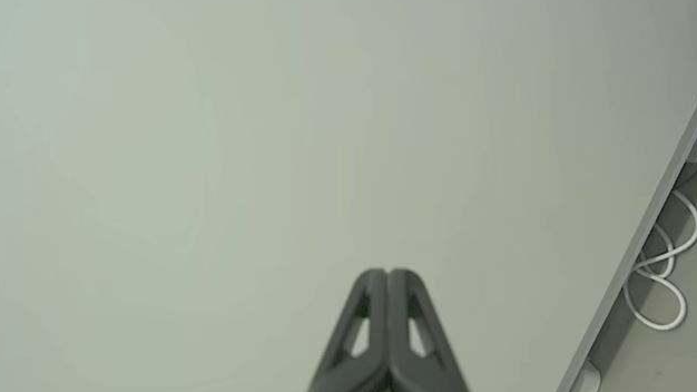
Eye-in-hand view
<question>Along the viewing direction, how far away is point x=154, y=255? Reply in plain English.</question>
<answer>Seen from the camera, point x=154, y=255 lies at a depth of 79.3 centimeters.</answer>
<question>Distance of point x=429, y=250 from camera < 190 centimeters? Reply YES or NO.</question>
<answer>YES.</answer>
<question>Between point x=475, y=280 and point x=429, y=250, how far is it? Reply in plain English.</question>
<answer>A straight line from point x=429, y=250 to point x=475, y=280 would be 8.9 centimeters long.</answer>
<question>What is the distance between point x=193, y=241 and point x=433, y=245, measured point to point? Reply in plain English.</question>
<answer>Point x=193, y=241 and point x=433, y=245 sit about 33.8 centimeters from each other.</answer>
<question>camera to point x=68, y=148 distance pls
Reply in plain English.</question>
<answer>Point x=68, y=148 has a depth from the camera of 73.7 centimeters.</answer>
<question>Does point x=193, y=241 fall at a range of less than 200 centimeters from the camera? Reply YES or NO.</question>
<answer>YES.</answer>
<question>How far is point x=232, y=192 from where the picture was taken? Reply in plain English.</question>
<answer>From the look of it, point x=232, y=192 is 75.2 centimeters from the camera.</answer>
